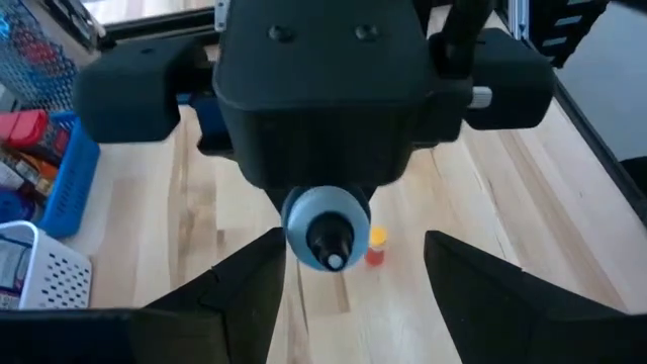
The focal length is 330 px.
the small bottle seen at (376,252) lateral side vs the fingertips: Right.
Image-frame vertical shift to point the fingers at the small bottle seen at (376,252): Down.
remaining stroke from the fingertips to the small bottle seen at (376,252): 18 cm.
